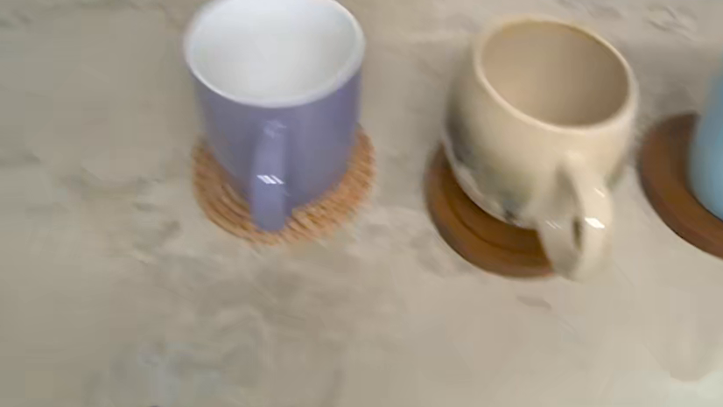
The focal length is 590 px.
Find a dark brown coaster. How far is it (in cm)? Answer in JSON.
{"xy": [500, 246], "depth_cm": 33.1}
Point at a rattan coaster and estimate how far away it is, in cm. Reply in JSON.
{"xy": [319, 217], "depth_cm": 33.8}
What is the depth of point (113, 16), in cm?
43.9
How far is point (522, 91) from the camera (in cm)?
34.5
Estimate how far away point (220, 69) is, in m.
0.304
